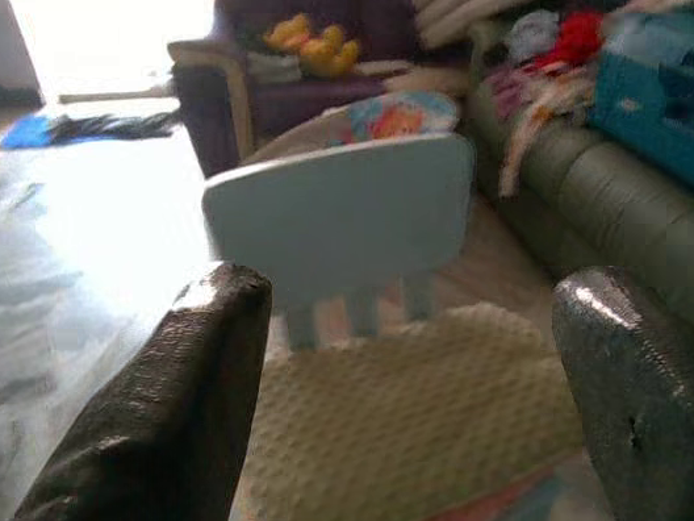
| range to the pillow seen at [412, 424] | 58.0 cm |
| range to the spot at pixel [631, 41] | 107.2 cm |
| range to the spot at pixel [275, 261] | 64.1 cm |
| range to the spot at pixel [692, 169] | 94.6 cm |
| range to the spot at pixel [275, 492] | 51.3 cm |
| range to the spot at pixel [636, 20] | 106.3 cm |
